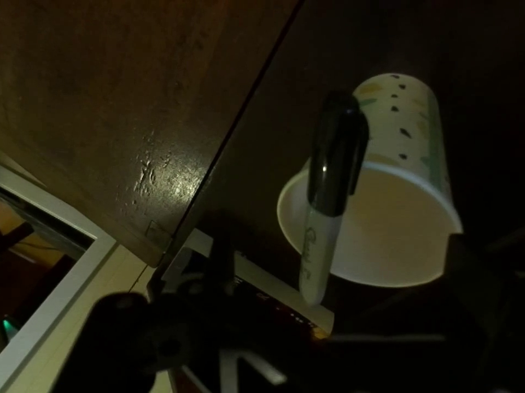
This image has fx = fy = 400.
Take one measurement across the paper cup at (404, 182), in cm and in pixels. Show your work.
True size ~ 12.4 cm
Edges: (391, 286), (418, 80)
Apparent size = sqrt((418 - 391)**2 + (286 - 80)**2) = 208 px
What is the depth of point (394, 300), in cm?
39.9
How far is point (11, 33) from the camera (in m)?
0.380
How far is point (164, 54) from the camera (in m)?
0.312
